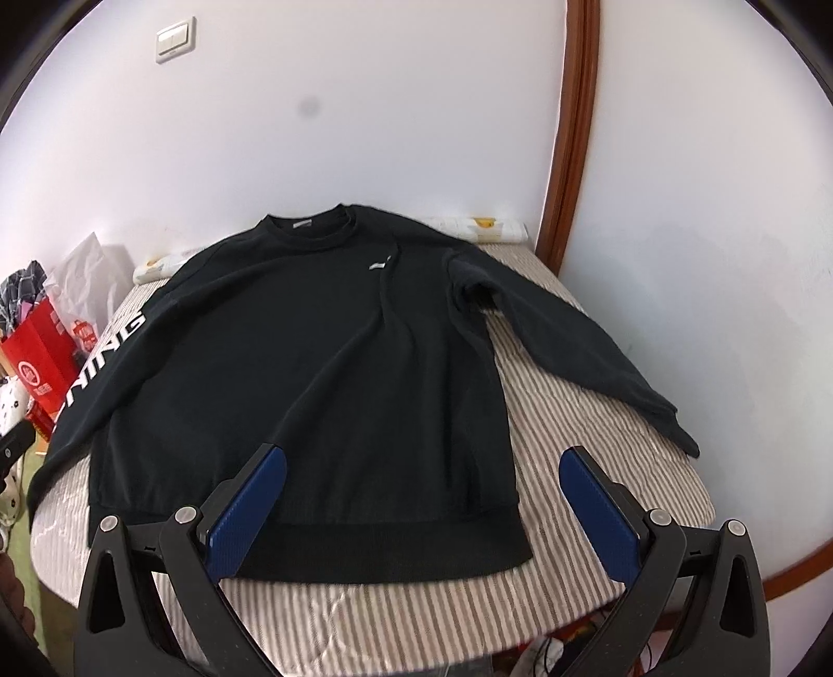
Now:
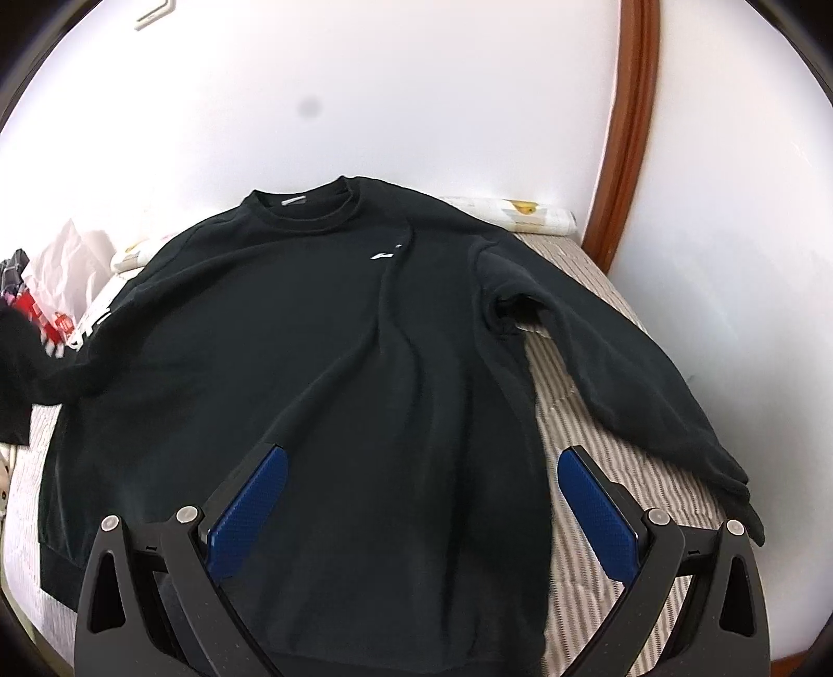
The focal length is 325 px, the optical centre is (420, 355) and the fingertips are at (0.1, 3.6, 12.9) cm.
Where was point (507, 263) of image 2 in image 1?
[472, 267]
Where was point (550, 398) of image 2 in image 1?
[504, 353]
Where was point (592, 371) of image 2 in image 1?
[535, 334]
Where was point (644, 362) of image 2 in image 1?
[581, 330]
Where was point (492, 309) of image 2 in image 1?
[462, 301]
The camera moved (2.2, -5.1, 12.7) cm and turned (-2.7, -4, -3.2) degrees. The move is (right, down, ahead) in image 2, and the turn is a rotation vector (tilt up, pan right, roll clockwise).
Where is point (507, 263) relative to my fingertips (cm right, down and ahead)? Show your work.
Match in image 1: (472, 267)
Lens distortion: too large to triangulate
Depth ≈ 32.7 cm
Right of the camera ≈ 9.3 cm
Down from the camera ≈ -9.8 cm
From the fingertips = (right, down, depth) - fingertips = (9.3, -9.8, 32.7) - (0.1, 3.6, 12.9) = (9.2, -13.4, 19.8) cm
Between the fingers? no
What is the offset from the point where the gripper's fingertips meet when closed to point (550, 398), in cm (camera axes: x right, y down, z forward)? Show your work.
Match in image 1: (504, 353)
Lens distortion: small
Corrected for the turn = (504, 353) rotated by (2.7, 4, 3.2) degrees = (529, 343)
Disparity in y = 343 - 398 = -55 px
Pixels from centre = 343 - 355 = -12 px
Depth = (focal length · move down - pixels from centre · move ahead) / disparity = (325 · (-5.1) - (-12) · 12.7) / (-55) = (-1657.5 - (-152.4)) / (-55) = -1505.1 / (-55) = 27.4 cm
Right of the camera ≈ 11.7 cm
Down from the camera ≈ 3.8 cm
From the fingertips = (right, down, depth) - fingertips = (11.7, 3.8, 27.4) - (0.1, 3.6, 12.9) = (11.6, 0.2, 14.5) cm
Between the fingers? no
